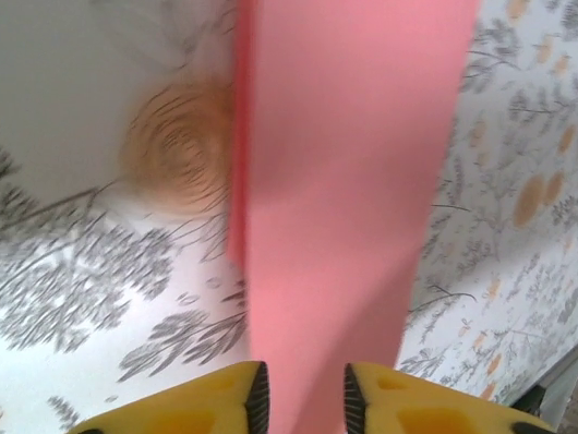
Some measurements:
> Looking at this photo, would you say the spot at pixel x=447, y=206 is nearer to the camera than the salmon-pink sheet @ x=339, y=181?
No
> What's the distance to the spot at pixel x=453, y=85 from the camera position?
0.191 metres
> Relative to the camera, is the spot at pixel x=256, y=77 nearer than the spot at pixel x=237, y=313?
Yes
> What's the distance from my viewpoint to the spot at pixel x=370, y=43?
0.150 metres
> Compute the norm of the vector from the salmon-pink sheet @ x=339, y=181 to the spot at pixel x=37, y=137.
0.099 metres
> distance from camera to the spot at pixel x=37, y=137?
0.101 metres
> How far into the scene is the spot at pixel x=450, y=1, counting from the camera?
0.171 metres
